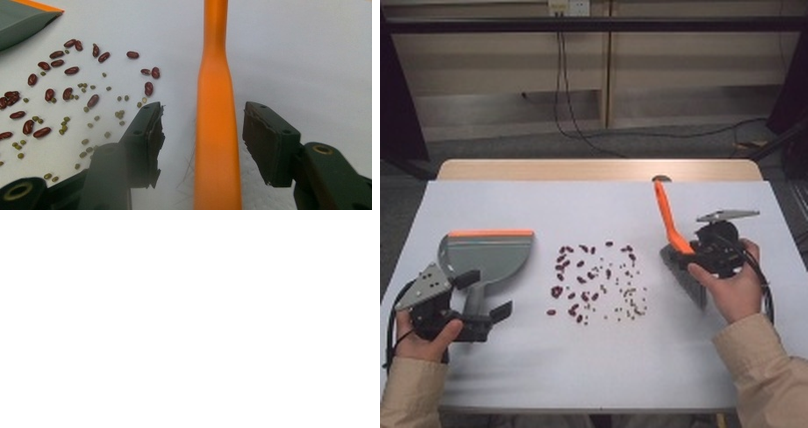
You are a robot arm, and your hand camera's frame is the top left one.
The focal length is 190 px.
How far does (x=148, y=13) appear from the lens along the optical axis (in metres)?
0.262

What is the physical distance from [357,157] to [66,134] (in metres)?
0.256

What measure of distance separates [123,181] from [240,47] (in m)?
0.199

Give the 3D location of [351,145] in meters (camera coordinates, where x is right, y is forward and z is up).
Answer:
(0.135, 0.154, -0.033)

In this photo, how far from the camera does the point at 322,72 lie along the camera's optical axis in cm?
18.8

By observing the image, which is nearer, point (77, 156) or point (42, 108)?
point (77, 156)

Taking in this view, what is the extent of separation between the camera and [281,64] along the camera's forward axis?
19.8cm

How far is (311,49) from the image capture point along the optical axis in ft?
0.666

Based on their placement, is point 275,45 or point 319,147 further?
point 275,45

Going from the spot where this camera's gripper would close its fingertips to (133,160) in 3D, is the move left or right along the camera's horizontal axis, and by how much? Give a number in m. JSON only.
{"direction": "left", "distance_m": 0.029}

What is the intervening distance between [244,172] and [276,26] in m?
0.174

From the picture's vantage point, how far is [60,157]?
0.176 meters

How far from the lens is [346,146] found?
154 millimetres

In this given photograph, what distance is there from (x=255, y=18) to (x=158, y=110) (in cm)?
20.4

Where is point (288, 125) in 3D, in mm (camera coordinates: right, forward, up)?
(41, 75, -8)

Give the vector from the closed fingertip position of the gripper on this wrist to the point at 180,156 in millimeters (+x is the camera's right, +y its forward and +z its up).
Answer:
(-13, 52, -38)

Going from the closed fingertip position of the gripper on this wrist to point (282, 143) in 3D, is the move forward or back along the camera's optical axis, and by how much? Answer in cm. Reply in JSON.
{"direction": "back", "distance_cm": 4.3}

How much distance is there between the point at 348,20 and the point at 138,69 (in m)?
0.246

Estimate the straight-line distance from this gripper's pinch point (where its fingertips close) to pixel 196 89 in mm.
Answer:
85

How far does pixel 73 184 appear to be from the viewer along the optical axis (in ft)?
0.205

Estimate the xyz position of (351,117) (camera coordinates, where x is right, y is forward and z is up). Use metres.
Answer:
(0.144, 0.164, -0.011)

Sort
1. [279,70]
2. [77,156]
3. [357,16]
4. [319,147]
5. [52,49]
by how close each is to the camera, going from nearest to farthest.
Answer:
[319,147]
[77,156]
[279,70]
[357,16]
[52,49]

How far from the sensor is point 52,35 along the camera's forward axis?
26.4 centimetres

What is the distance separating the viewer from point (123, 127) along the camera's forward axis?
0.183m

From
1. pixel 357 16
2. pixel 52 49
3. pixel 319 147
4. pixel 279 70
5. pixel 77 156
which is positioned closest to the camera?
pixel 319 147

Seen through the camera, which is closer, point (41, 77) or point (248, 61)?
point (248, 61)

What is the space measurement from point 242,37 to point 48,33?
0.265 m
